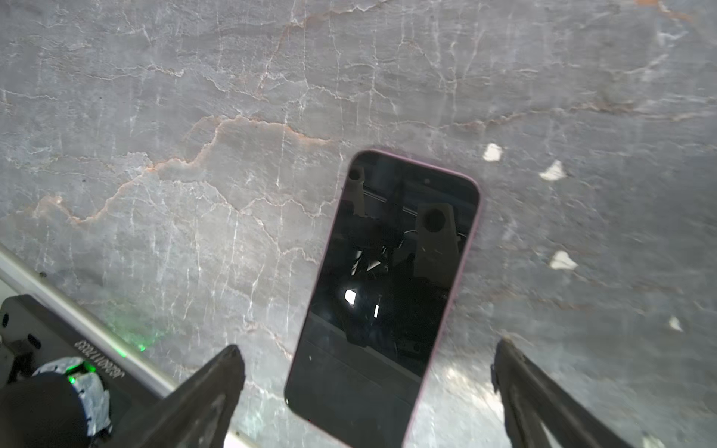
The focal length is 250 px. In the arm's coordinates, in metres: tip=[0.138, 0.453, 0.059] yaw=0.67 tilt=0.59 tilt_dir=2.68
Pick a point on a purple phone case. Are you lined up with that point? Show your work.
Purple phone case: at (382, 151)
Going straight down, the gripper lands at: (388, 318)
Offset right in the picture ≈ -0.003 m
Offset up in the picture ≈ 0.087 m
Picture right, in the arm's axes = (cos(yaw), sin(yaw)) = (cos(0.67), sin(0.67)) = (0.784, 0.621)
Picture up, in the arm's axes = (-sin(yaw), cos(yaw)) = (-0.621, 0.784)
Move = offset right × picture right + offset up × picture up = -0.003 × (0.784, 0.621) + 0.087 × (-0.621, 0.784) = (-0.056, 0.066) m
New position = tip + move = (0.138, 0.453) + (-0.056, 0.066) = (0.082, 0.519) m
Length of the move = √((-0.056)² + 0.066²) = 0.087 m
Lined up (within 0.02 m)? 0.087 ≥ 0.02, so no
